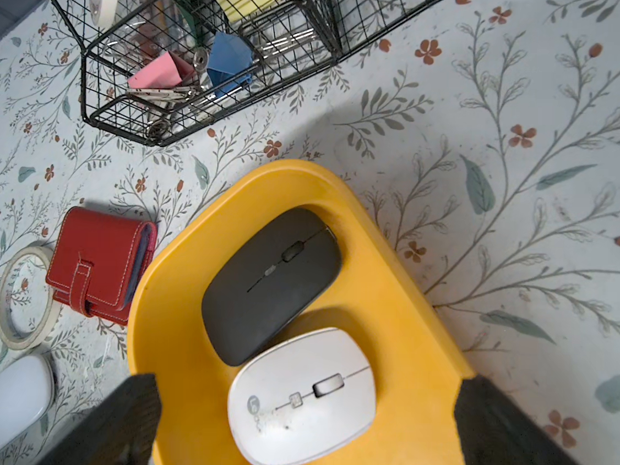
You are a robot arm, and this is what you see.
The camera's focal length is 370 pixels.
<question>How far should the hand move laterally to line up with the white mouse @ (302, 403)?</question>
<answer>left 5 mm</answer>
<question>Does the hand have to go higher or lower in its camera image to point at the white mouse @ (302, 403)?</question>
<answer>down</answer>
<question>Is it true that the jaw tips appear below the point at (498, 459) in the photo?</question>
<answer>no</answer>
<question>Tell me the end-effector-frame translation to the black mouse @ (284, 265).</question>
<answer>left 18 mm, down 58 mm and forward 124 mm</answer>
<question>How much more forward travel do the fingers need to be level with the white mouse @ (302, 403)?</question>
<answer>approx. 69 mm</answer>
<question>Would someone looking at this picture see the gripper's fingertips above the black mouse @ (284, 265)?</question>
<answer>no</answer>
